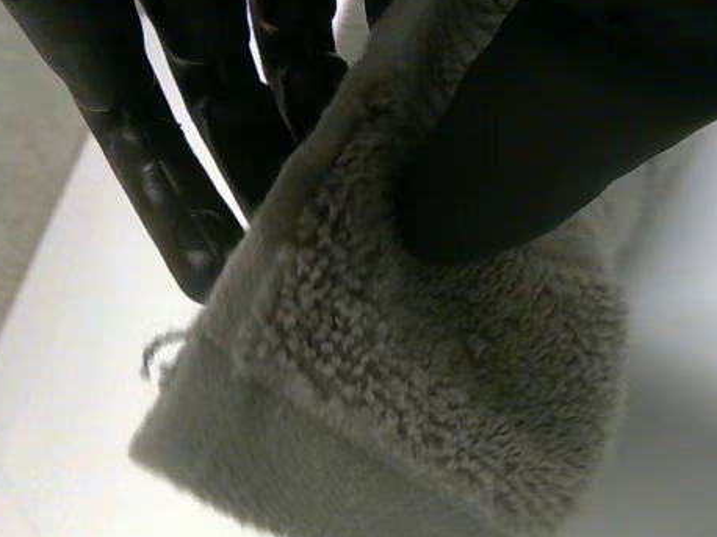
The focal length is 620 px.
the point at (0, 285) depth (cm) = 70.1
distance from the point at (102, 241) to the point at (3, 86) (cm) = 21.9
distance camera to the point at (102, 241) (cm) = 60.3
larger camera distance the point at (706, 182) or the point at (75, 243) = point at (75, 243)
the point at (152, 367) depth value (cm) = 48.0
